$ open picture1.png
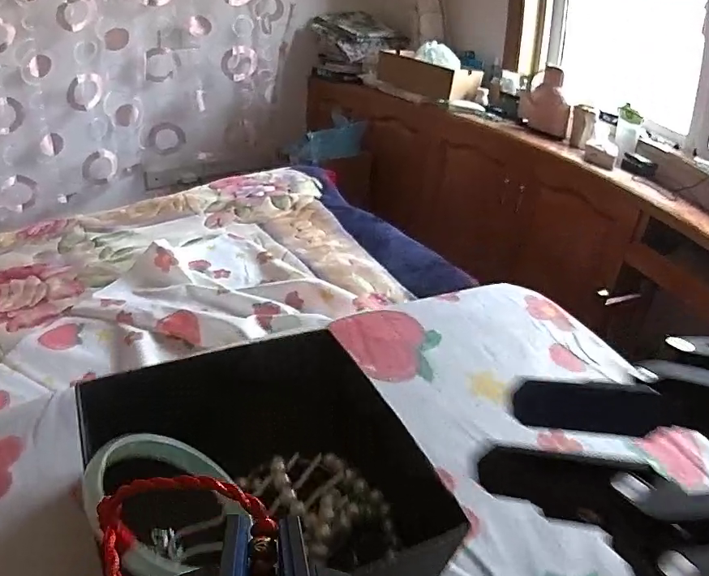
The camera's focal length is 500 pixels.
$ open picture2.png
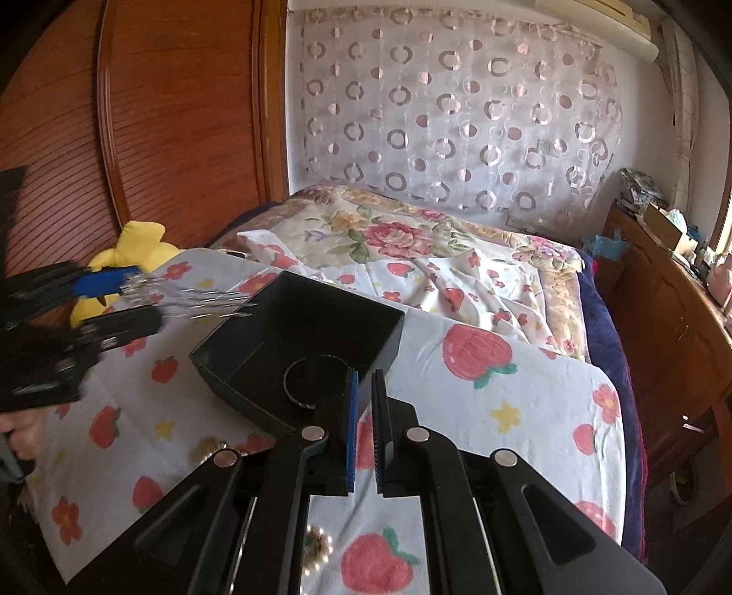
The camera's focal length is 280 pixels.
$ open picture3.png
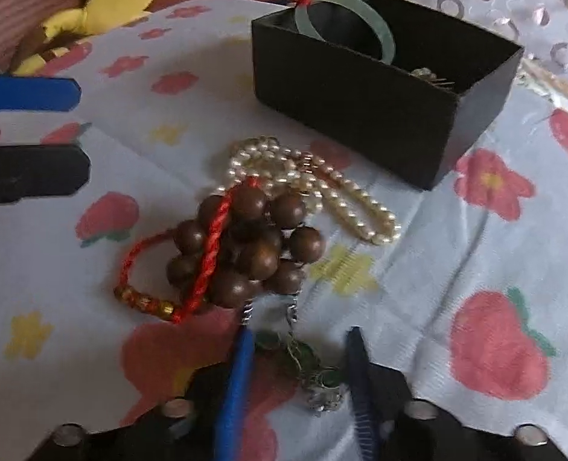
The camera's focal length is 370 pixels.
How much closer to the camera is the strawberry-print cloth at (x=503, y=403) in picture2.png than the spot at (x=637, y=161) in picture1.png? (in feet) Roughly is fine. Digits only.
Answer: 4
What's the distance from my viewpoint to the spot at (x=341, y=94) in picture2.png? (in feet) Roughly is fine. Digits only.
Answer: 5
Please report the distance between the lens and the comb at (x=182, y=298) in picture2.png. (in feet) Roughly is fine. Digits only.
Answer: 1
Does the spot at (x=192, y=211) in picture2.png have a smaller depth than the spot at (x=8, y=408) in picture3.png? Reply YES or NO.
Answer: NO
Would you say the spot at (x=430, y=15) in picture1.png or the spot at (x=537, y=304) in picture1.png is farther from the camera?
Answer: spot at (x=430, y=15) in picture1.png
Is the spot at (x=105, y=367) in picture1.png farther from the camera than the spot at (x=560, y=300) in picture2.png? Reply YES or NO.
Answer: NO
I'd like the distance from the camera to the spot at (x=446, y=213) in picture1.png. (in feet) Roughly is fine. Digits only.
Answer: 6
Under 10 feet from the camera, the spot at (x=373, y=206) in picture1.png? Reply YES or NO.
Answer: YES
